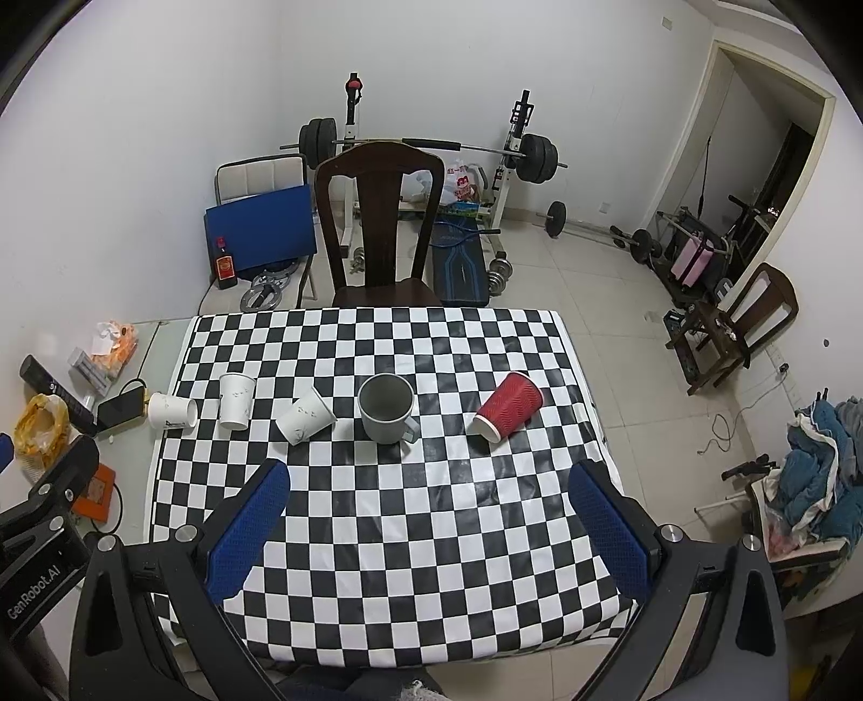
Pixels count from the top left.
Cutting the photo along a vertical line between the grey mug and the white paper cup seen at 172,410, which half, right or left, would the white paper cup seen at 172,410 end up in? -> Left.
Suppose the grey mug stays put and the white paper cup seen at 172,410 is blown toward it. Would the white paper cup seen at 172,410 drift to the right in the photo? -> Yes.
